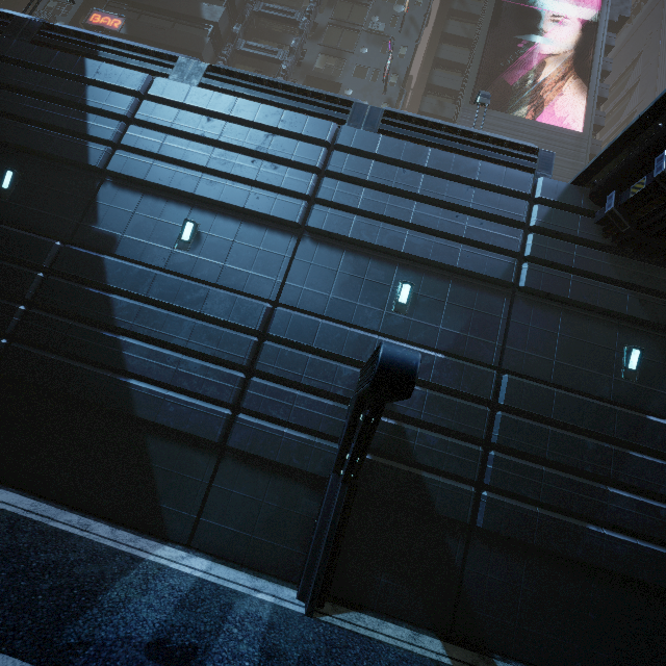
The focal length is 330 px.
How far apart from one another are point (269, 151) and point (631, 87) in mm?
73320

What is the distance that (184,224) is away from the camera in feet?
30.2

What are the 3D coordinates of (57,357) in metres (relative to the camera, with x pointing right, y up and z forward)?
(-6.81, -0.60, 8.23)

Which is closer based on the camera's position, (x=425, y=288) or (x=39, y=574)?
(x=39, y=574)

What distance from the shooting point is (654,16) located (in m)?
52.2

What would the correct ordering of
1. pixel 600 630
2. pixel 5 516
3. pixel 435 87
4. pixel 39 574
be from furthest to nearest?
1. pixel 435 87
2. pixel 600 630
3. pixel 5 516
4. pixel 39 574

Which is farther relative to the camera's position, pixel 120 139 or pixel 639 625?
pixel 120 139

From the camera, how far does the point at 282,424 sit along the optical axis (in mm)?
8086

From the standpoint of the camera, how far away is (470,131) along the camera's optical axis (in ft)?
34.4

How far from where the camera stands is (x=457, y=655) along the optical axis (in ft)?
21.7

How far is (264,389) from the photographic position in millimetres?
8062

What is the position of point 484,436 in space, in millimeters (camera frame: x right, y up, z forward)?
(3581, -2449, 7875)

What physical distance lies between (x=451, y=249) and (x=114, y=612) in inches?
394

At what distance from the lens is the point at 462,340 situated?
863cm

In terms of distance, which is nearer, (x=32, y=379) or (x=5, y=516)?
(x=5, y=516)

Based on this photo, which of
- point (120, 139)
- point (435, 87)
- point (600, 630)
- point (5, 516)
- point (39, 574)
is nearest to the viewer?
point (39, 574)

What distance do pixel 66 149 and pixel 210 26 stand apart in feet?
72.1

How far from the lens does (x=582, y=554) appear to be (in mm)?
7312

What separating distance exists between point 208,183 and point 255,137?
200cm

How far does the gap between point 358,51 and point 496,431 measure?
31.6 metres

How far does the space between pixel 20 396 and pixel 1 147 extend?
7.57 meters

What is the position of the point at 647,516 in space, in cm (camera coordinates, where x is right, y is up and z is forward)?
(710, -414, 751)

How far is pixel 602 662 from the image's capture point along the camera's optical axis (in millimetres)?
7027
